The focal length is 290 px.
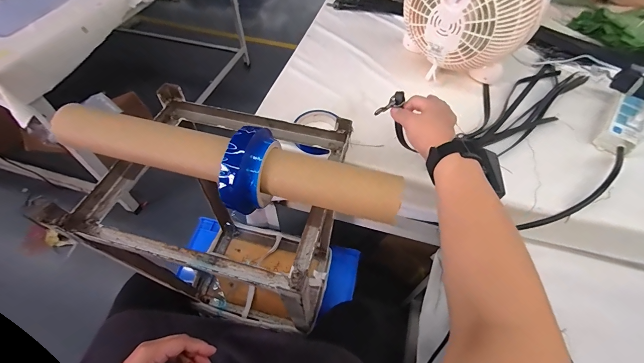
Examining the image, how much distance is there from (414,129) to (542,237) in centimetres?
35.6

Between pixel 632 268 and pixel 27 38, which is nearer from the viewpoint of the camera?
pixel 632 268

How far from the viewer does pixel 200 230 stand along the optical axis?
2.982ft

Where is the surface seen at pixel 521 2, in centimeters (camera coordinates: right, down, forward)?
(35.1, -31.5, 51.7)

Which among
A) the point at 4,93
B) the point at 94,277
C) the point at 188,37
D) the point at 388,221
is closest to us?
the point at 388,221

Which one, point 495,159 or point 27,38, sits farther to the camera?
point 27,38

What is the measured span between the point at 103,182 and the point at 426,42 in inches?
26.02

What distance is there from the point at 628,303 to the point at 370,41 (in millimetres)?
836

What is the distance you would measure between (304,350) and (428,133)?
1.620 feet

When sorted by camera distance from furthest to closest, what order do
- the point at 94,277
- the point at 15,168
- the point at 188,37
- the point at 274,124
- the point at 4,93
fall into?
the point at 188,37, the point at 15,168, the point at 94,277, the point at 4,93, the point at 274,124

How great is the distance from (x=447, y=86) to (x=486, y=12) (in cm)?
17.4

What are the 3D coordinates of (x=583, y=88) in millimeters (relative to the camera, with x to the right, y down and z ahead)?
(648, -230, 727)

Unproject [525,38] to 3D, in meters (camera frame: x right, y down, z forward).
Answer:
(0.406, -0.285, 0.587)

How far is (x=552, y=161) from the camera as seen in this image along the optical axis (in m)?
0.559

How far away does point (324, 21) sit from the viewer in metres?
0.943

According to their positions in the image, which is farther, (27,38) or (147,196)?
(147,196)

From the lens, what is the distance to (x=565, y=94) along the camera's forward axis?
69.6 cm

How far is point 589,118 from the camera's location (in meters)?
0.651

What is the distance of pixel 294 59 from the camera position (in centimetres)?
77.3

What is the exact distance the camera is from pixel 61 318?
1.271 meters

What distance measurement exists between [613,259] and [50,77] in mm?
1450

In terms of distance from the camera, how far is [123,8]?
3.336 feet

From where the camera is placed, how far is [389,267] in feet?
3.799
